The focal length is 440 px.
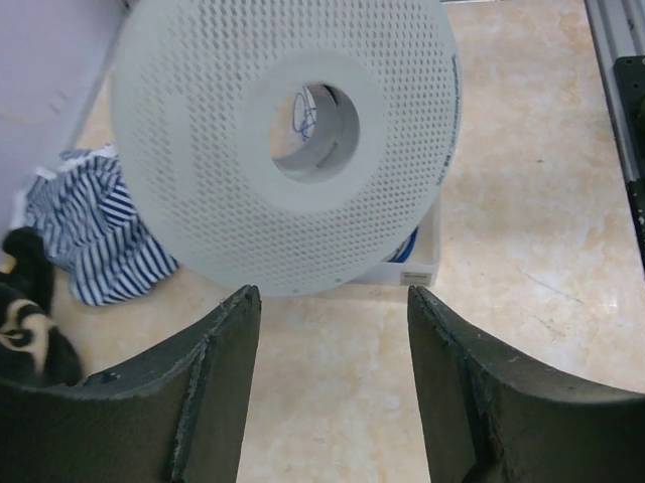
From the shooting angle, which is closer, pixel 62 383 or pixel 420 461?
pixel 420 461

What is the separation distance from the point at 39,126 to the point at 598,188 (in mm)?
720

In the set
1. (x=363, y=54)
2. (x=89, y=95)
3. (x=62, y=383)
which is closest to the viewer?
(x=363, y=54)

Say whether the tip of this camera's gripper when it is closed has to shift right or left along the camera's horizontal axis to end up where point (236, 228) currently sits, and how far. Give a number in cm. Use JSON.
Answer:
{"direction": "left", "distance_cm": 5.0}

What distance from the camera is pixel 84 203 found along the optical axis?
0.53 metres

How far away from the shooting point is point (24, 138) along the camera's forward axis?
1.932 ft

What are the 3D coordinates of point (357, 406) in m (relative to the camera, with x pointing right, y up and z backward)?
(0.033, -0.157, -0.414)

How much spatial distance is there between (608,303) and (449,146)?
0.27 meters

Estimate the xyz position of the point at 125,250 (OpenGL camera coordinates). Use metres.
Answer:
(-0.224, -0.010, -0.499)

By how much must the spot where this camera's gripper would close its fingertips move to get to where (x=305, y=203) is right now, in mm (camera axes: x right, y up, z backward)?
(-13, 41, -98)

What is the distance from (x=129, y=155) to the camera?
0.20m

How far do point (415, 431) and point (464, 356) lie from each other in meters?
0.35

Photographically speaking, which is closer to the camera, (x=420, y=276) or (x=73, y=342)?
(x=420, y=276)

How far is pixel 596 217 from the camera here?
0.46m

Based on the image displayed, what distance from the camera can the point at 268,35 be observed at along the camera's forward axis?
20.2 cm

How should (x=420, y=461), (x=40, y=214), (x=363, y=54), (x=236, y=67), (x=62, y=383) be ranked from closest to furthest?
(x=236, y=67), (x=363, y=54), (x=420, y=461), (x=62, y=383), (x=40, y=214)

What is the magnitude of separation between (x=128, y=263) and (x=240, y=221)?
31.0 cm

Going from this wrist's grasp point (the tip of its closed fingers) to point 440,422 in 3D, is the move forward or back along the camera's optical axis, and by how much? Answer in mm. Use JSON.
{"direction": "back", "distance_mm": 49}

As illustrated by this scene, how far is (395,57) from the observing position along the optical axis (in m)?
0.23

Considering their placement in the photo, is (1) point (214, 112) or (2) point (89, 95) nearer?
(1) point (214, 112)

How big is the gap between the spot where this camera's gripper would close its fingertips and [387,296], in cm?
31.6

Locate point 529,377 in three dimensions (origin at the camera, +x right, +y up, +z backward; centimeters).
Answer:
(3.6, -2.4, -7.4)

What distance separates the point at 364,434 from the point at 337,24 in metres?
0.34

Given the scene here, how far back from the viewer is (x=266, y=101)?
0.21 metres

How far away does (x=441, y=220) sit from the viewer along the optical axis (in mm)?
484

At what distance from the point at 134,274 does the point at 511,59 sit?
0.54m

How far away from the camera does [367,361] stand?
1.414ft
